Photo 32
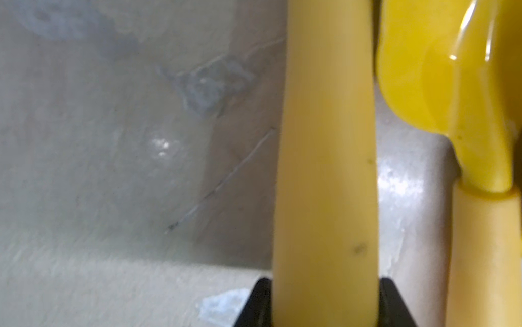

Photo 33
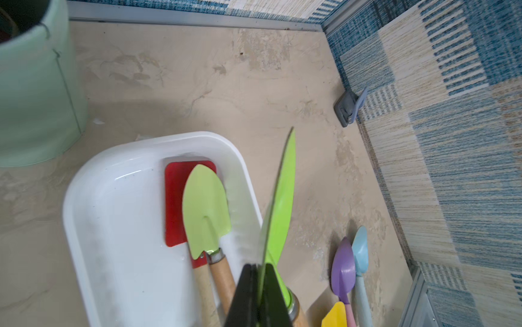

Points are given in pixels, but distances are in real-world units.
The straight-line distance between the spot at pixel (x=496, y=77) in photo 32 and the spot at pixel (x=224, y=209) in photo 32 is 79 millimetres.
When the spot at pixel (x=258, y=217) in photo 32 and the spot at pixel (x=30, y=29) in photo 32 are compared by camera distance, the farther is the spot at pixel (x=258, y=217) in photo 32.
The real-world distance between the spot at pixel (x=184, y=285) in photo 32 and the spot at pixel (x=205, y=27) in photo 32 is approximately 71 millimetres.
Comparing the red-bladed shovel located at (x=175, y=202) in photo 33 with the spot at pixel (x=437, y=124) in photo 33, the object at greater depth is the spot at pixel (x=437, y=124) in photo 33.
